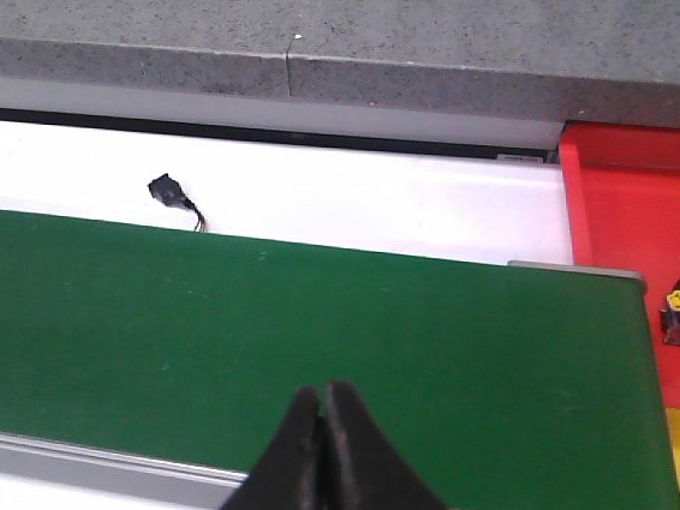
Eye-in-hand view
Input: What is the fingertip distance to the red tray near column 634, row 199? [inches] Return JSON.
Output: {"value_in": 17.6}
